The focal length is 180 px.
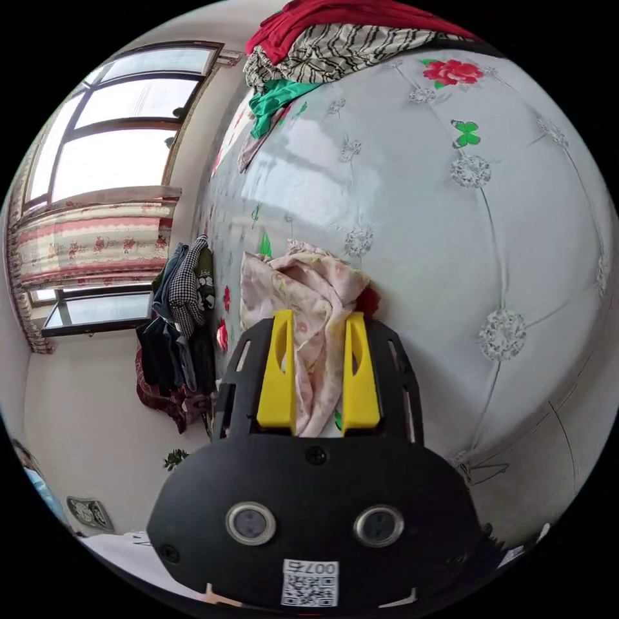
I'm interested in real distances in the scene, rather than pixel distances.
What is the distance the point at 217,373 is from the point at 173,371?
0.274m

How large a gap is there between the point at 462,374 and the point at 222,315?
67.6 centimetres

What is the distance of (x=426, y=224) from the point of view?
11.4 centimetres

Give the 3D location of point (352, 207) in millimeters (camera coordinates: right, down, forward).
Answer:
(45, -113, 168)

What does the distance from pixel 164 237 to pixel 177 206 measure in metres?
0.311

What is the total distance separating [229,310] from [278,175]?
16.08 inches

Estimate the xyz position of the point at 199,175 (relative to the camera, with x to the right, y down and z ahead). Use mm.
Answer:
(-996, -1265, 1156)

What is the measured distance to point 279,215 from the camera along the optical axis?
277 mm

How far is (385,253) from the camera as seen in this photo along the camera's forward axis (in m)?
0.144

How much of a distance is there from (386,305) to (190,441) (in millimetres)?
1827

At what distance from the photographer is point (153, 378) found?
0.714 metres

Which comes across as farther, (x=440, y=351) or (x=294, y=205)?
(x=294, y=205)

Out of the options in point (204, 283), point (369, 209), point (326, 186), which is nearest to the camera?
point (369, 209)

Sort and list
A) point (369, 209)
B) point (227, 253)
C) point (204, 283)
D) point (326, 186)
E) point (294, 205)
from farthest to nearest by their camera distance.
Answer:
point (204, 283), point (227, 253), point (294, 205), point (326, 186), point (369, 209)

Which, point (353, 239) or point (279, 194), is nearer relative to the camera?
point (353, 239)

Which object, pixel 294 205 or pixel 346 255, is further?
pixel 294 205

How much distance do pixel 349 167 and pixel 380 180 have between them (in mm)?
51

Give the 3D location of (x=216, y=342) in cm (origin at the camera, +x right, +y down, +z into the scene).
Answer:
(-41.9, 11.7, 75.0)

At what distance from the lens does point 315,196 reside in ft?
0.682

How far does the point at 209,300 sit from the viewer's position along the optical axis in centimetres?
71.1

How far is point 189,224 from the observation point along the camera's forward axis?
141.5 cm

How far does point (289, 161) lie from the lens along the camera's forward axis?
9.92 inches

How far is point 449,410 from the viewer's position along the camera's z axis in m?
0.103
